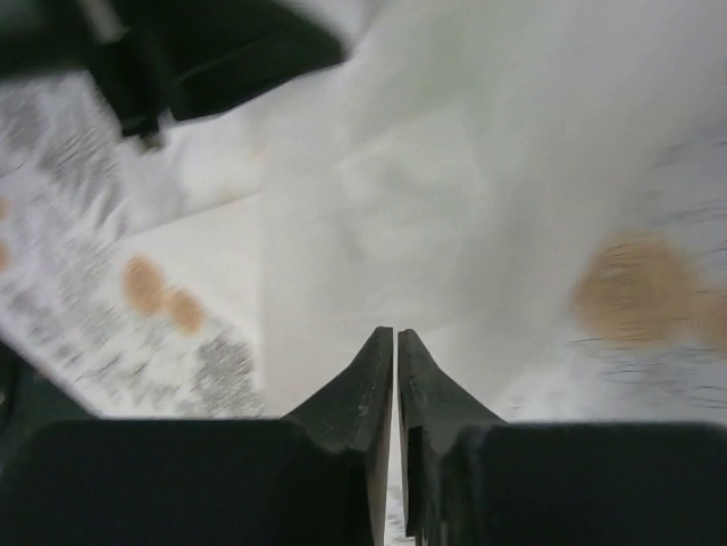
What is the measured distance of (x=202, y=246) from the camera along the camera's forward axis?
302mm

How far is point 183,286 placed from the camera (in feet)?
1.029

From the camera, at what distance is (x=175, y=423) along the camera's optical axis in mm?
35

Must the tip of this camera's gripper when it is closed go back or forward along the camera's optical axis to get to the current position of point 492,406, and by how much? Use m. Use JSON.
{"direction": "forward", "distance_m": 0.073}

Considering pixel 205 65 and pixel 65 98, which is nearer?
pixel 205 65

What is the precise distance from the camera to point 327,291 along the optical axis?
0.260 meters

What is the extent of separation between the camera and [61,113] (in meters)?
0.357

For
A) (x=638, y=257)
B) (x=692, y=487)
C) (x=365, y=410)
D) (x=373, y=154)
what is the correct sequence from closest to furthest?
(x=692, y=487) → (x=365, y=410) → (x=638, y=257) → (x=373, y=154)

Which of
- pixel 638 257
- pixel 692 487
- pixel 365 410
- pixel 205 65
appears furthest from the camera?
pixel 205 65

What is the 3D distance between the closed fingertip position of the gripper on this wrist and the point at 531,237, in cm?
9.1

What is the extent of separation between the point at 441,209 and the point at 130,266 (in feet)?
0.731

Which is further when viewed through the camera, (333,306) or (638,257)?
(333,306)

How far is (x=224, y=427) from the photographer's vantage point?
3.4 centimetres

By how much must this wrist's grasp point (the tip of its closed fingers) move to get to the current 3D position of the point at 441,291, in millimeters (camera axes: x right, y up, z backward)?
(27, 11, -80)

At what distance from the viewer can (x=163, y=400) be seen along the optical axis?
335mm

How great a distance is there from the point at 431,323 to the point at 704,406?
116mm

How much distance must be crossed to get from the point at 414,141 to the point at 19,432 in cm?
41.4

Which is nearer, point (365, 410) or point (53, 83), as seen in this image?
point (365, 410)

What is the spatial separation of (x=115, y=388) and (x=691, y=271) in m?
0.361

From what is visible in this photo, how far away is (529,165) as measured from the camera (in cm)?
20.3

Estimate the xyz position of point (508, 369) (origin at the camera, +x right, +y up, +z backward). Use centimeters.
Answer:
(6.5, -4.3, -21.6)

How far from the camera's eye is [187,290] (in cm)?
31.2

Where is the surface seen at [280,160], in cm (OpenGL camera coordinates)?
(-4.4, 6.0, -26.7)

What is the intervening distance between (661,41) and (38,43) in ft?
0.725

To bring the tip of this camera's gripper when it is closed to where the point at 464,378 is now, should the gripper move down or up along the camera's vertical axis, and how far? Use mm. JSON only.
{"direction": "down", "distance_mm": 29}

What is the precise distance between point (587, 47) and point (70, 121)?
0.335 metres

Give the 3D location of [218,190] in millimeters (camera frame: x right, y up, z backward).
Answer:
(-83, 48, -291)
